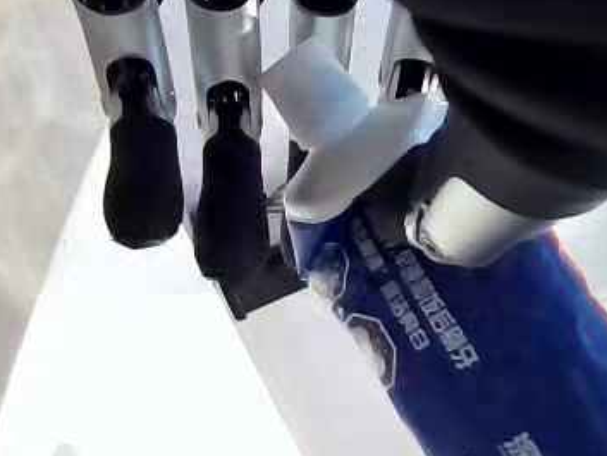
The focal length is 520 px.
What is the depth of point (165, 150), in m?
0.109
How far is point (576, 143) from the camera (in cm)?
6.2
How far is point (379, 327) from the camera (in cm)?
10.0
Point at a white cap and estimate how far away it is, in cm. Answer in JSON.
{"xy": [320, 100], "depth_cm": 11.3}
